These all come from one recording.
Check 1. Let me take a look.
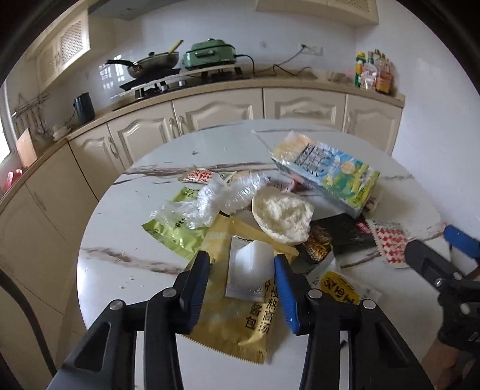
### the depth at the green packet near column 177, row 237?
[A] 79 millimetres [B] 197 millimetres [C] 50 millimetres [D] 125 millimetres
B

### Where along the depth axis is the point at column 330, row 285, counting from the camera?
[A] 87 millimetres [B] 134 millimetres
B

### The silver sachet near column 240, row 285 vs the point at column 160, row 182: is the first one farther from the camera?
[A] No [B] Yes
A

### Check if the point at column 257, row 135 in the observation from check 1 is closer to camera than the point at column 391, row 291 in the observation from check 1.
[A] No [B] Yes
A

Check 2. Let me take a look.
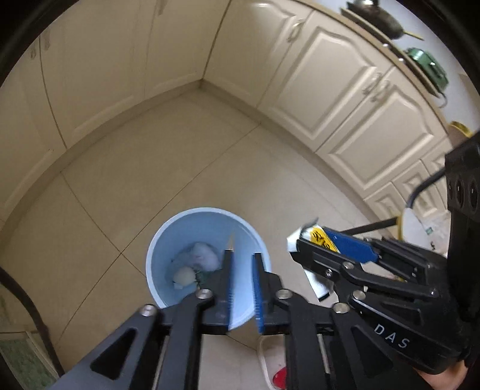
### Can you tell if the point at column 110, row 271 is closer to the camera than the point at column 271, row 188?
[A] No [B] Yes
B

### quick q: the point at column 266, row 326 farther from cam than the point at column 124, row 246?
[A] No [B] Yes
A

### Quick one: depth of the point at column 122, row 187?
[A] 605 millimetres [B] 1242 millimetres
A

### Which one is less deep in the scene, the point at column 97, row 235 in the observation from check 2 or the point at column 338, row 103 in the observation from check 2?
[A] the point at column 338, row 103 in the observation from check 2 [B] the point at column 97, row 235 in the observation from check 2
B

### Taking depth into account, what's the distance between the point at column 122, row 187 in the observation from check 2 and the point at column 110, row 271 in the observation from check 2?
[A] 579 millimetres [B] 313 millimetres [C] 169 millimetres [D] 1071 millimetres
B

